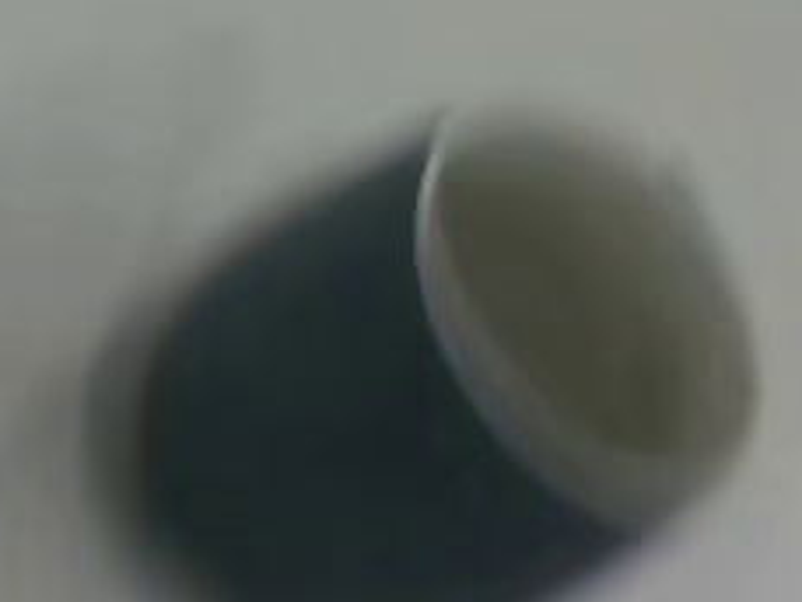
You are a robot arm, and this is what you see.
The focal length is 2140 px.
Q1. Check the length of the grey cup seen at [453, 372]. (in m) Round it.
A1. 0.11

